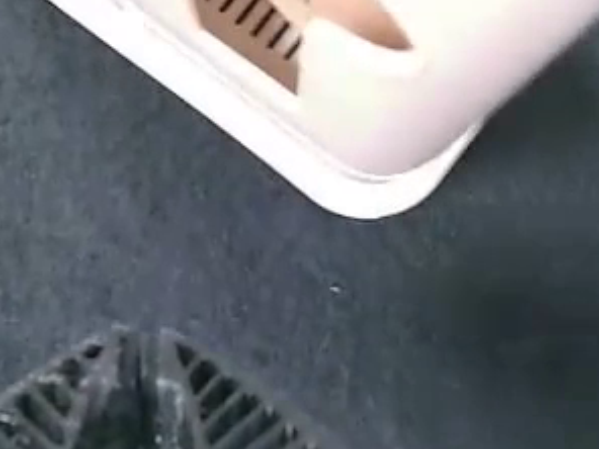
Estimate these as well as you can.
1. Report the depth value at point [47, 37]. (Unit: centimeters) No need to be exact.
Around 21 cm.
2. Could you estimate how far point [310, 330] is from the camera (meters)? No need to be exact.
Around 0.21 m.
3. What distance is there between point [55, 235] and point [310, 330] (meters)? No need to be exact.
Around 0.06 m.
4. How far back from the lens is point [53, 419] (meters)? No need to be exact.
Around 0.11 m.
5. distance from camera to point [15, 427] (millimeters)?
Around 105 mm.
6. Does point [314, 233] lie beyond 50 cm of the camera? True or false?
False.
